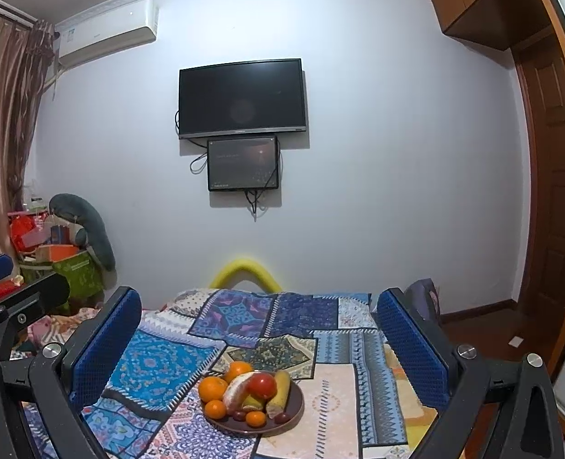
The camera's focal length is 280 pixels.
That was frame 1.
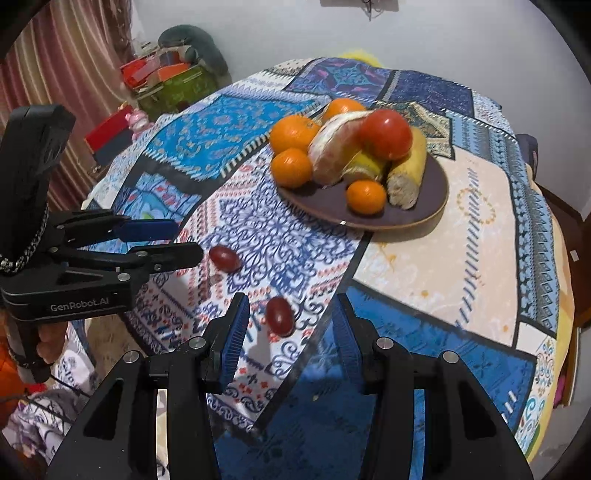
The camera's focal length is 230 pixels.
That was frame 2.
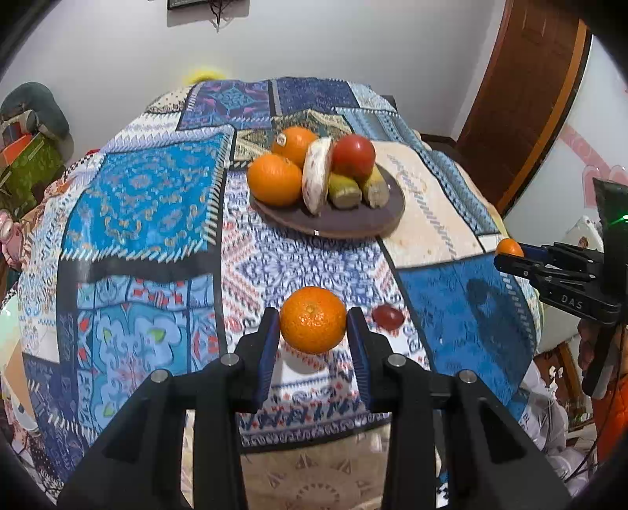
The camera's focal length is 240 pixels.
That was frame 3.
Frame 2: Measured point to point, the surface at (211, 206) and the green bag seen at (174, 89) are one hundred thirty-eight centimetres apart.
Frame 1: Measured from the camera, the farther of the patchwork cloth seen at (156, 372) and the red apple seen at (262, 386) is the patchwork cloth.
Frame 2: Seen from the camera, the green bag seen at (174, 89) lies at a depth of one hundred four centimetres.
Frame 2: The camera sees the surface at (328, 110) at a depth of twenty-two centimetres.
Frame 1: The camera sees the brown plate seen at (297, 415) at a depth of forty-three centimetres.
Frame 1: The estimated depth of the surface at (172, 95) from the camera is one hundred fifty centimetres.
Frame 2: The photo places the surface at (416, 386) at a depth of six centimetres.
